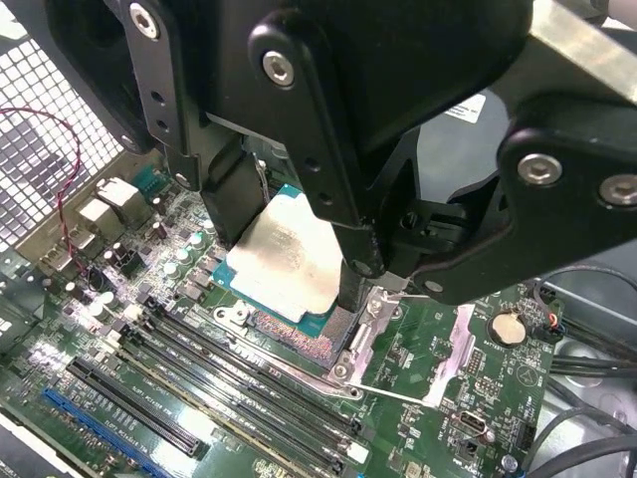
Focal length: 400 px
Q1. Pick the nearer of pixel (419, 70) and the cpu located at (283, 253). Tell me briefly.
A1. Pixel (419, 70).

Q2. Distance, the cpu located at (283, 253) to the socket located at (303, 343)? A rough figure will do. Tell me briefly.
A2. roughly 11 cm

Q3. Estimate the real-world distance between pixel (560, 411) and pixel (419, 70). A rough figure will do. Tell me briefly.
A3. Looks like 25 cm.

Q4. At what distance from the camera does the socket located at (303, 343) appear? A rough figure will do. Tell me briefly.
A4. Looks like 24 cm.

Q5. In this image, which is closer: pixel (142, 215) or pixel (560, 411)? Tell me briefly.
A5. Pixel (560, 411), it seems.

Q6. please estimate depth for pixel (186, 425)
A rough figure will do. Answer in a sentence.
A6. It's about 21 cm away.

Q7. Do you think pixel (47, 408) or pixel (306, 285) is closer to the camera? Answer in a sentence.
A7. That would be pixel (306, 285).

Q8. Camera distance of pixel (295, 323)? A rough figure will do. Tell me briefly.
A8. 13 cm, roughly.

